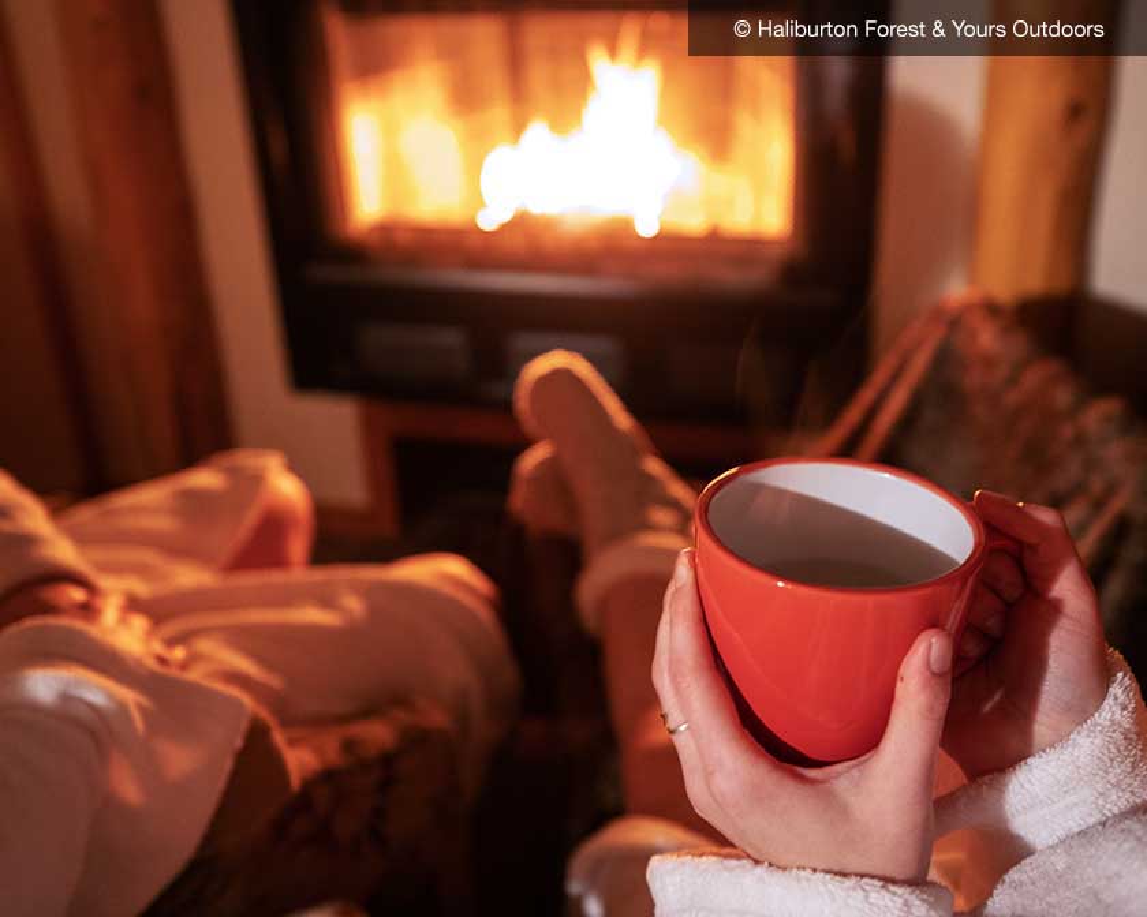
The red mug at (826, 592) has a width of 9.1 cm.
